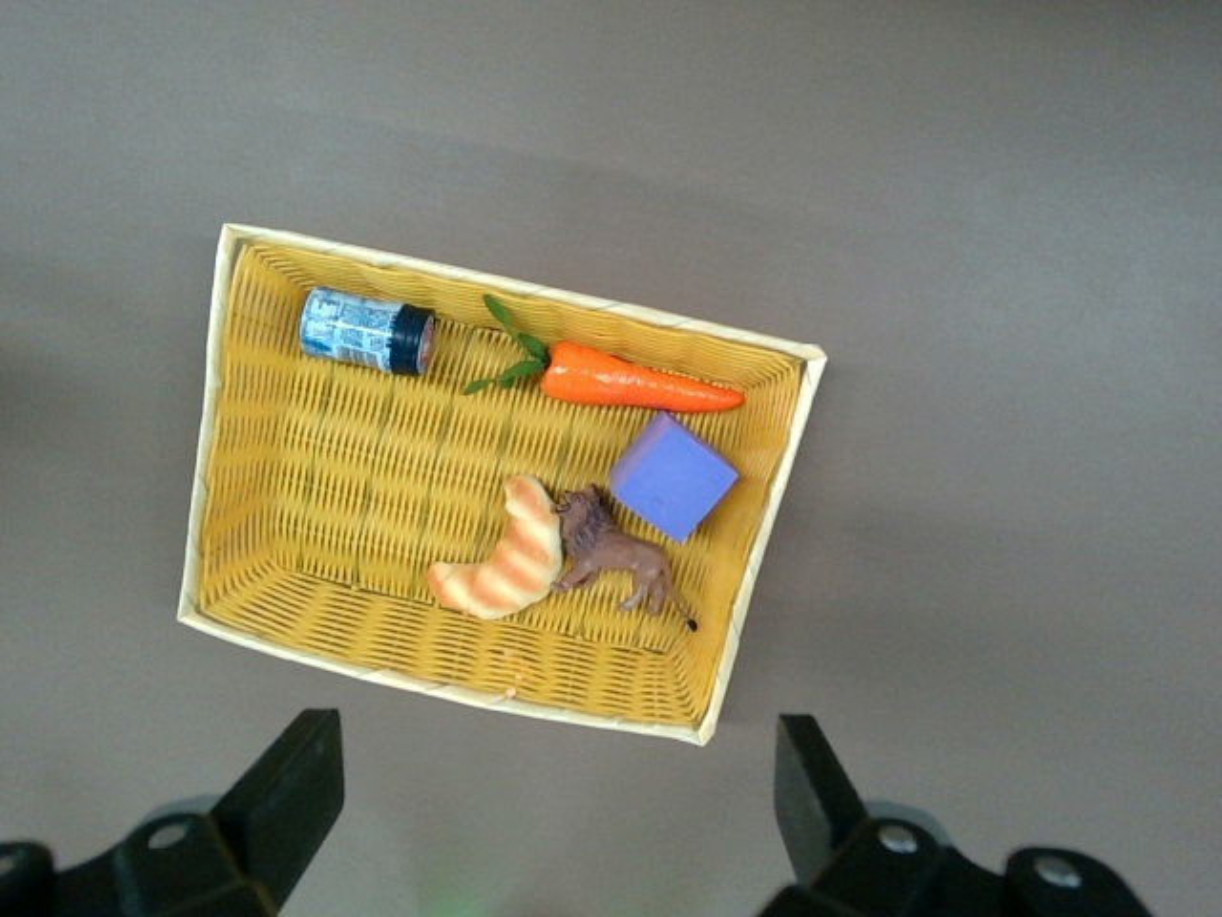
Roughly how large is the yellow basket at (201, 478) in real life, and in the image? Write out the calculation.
Physical size ≈ 38.6 cm
Opposite edges: (201, 430), (763, 551)
Apparent size = √((763 - 201)² + (551 - 430)²) = 575 px
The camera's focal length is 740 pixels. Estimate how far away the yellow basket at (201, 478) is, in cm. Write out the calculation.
Depth = focal length · physical size / apparent size = 740 · 38.6 / 575 = 49.7 cm
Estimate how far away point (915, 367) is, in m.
0.541
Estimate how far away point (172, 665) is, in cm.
58.7
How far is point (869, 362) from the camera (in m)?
0.541
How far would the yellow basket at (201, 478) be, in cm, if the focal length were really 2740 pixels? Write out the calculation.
Depth = focal length · physical size / apparent size = 2740 · 38.6 / 575 = 183.9 cm
